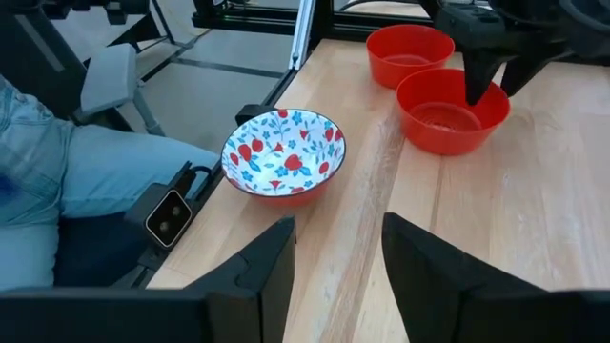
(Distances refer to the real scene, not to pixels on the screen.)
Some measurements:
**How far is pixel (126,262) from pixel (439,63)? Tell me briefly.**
Roughly 71 cm.

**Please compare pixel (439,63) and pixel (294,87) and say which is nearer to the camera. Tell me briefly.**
I'd say pixel (439,63).

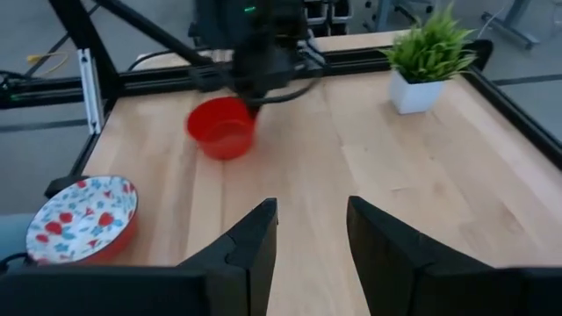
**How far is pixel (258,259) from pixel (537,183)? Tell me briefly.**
Roughly 49 cm.

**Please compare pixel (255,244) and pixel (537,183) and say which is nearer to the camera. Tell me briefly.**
I'd say pixel (255,244).

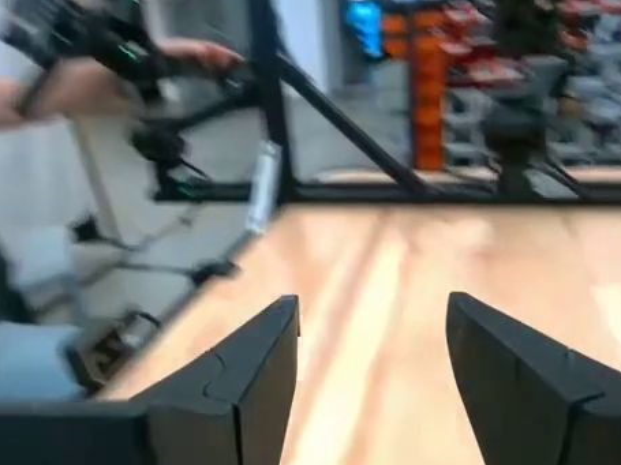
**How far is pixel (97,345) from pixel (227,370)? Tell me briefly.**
Roughly 36 cm.

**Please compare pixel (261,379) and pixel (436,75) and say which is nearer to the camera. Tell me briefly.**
I'd say pixel (261,379).

